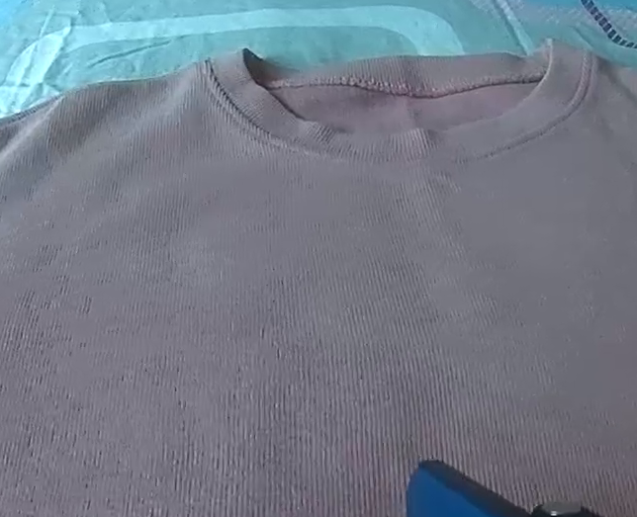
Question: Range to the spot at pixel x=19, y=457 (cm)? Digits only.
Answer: 21.1

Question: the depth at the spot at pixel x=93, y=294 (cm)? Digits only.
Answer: 26.3

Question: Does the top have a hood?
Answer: No, it doesn't.

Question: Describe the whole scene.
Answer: A dusty pink or mauve ribbed top with a round neckline lies flat and fills most of the view. Behind it is a light teal patterned cloth, and a blue and black piece of what looks like the gripper pokes in at the bottom edge.

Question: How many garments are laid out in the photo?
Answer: There is one garment.

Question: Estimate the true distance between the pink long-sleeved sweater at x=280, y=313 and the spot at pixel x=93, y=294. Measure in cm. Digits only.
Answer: 7.0

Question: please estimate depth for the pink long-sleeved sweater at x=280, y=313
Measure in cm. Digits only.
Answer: 25.7

